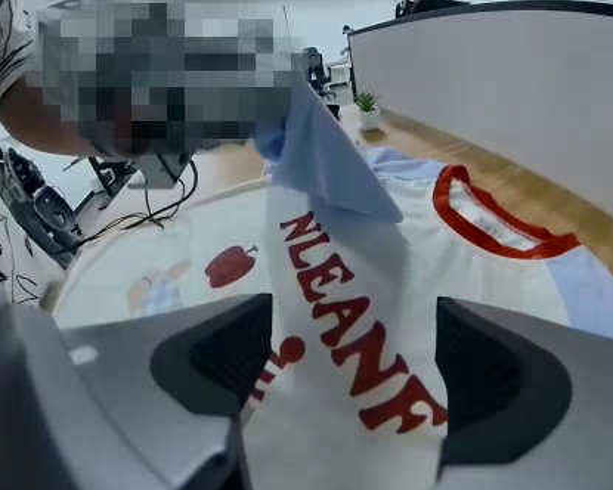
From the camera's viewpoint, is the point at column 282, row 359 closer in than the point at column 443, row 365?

Nope

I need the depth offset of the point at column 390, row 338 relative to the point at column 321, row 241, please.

Approx. -8.8 centimeters

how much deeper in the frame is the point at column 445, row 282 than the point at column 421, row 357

Approx. 2.9 centimeters

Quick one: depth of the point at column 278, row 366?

Approx. 16.8 centimeters

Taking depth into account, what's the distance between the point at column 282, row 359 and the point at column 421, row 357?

Approx. 10.0 centimeters

